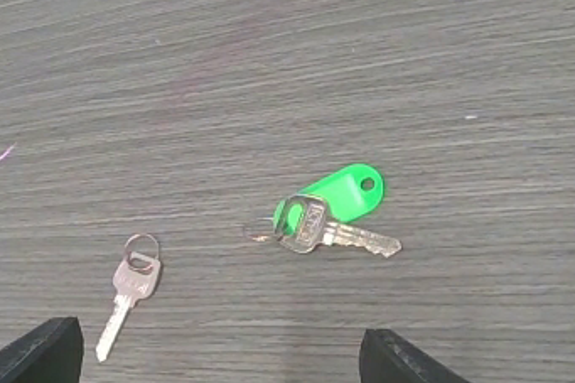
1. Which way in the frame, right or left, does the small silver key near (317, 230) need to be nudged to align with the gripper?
left
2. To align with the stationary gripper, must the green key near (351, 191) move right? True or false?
false
